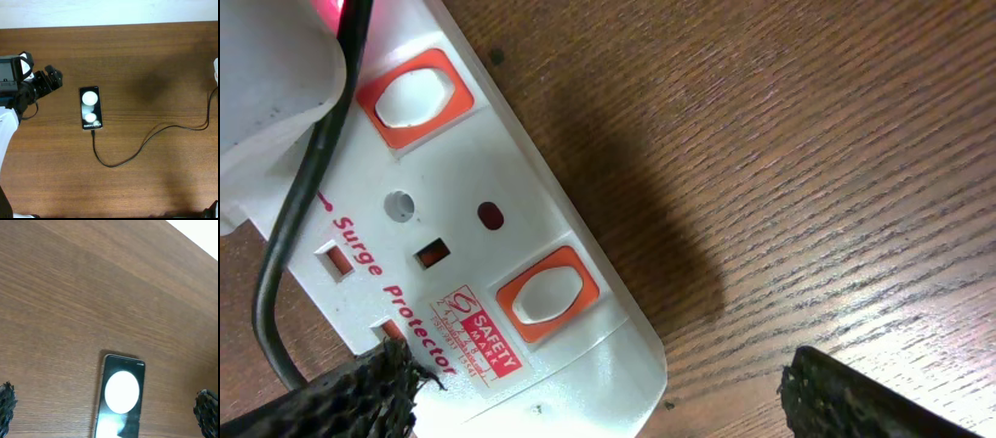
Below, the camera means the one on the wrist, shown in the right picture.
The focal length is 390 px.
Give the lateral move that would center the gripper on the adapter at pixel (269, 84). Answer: left by 60 mm
